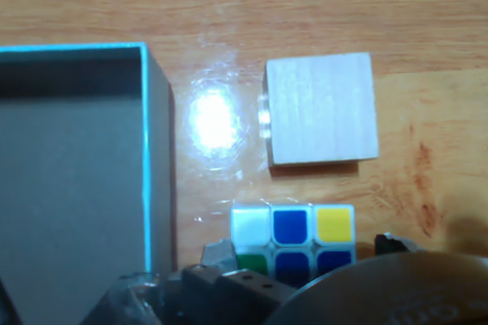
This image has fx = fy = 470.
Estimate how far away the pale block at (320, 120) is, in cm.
21.9
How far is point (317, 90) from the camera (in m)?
0.219
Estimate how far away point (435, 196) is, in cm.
26.4
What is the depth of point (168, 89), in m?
0.256
